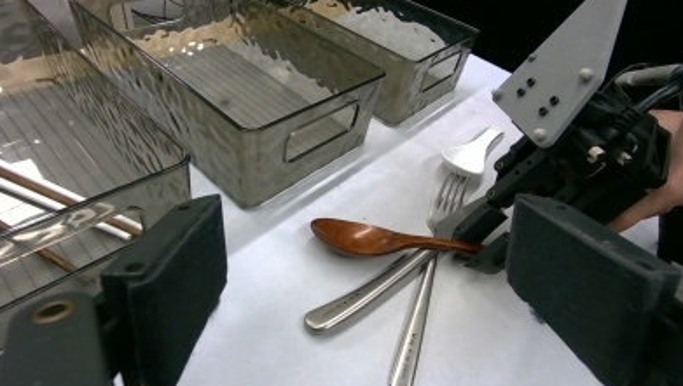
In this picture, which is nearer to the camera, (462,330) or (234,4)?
(462,330)

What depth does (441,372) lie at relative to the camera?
9.03 inches

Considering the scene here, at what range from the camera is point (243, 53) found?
0.446m

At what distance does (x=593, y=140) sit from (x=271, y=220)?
0.696 ft

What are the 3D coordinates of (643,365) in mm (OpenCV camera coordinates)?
(53, 30, 67)

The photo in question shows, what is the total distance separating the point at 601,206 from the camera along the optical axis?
0.214 m

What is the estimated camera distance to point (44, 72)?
349 millimetres

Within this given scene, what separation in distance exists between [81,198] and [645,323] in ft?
1.007

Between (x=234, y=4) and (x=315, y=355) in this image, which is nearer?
(x=315, y=355)

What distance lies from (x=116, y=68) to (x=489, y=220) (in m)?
0.340

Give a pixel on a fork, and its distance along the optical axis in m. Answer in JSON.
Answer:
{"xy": [421, 301], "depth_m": 0.258}

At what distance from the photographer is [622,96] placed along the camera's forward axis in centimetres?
20.4

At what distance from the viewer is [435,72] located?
16.18 inches

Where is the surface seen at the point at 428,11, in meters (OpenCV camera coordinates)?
(0.110, -0.228, 0.473)

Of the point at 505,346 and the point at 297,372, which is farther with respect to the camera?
the point at 505,346

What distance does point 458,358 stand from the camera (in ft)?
0.781

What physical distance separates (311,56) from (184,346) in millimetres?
341

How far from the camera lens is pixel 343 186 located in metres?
0.330
